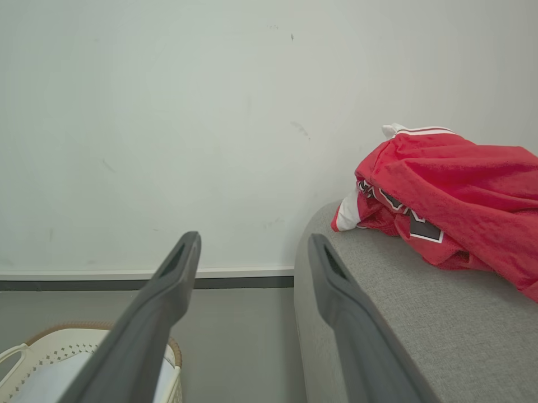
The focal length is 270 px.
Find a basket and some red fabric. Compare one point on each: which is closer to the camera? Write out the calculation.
Basket: at (70, 339), depth: about 50.4 cm
Red fabric: at (486, 191), depth: about 24.0 cm
Compare the depths: 24.0 < 50.4
Closer: red fabric
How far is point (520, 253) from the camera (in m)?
0.214
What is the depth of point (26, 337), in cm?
64.7
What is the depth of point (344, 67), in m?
0.500
